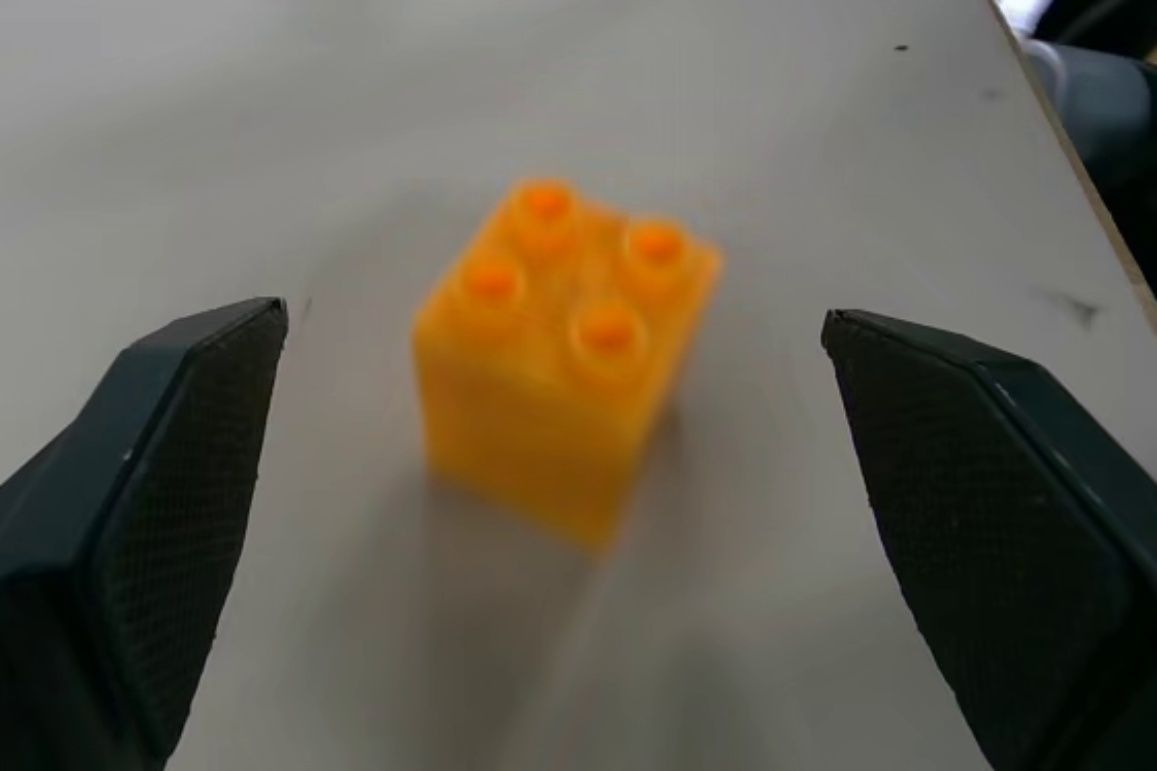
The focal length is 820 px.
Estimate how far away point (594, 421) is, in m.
0.105
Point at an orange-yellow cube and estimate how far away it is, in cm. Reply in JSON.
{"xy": [557, 349], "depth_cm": 11.0}
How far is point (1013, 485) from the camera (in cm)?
6.7
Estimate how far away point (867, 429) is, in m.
0.093
